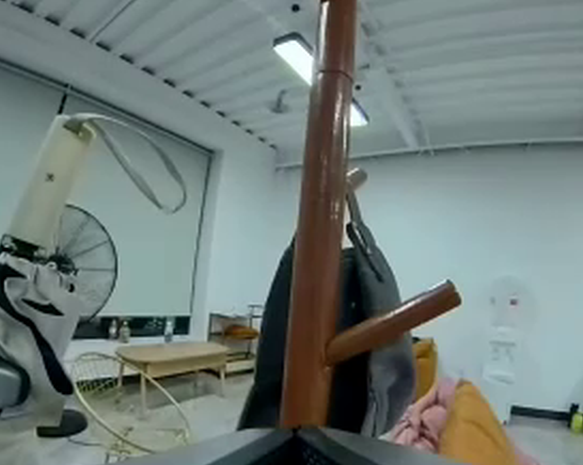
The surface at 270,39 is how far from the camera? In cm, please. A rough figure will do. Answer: 225
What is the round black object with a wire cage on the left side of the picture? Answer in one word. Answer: Fan
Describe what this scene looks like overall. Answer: A glossy brown wooden stand with short angled pegs rises in the foreground, with dark bags hanging behind it. The room beyond has white walls, a ribbed white ceiling with bright lights, a low wooden table and a large black fan on the left. Orange and pink soft items are piled up on the right.
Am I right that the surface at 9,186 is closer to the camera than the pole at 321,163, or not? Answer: Nope
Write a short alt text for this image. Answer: A brown wooden coat stand with dark bags hanging on it in a bright white room.
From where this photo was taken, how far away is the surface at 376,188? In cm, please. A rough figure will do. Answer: 351
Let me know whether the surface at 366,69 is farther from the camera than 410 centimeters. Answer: Nope
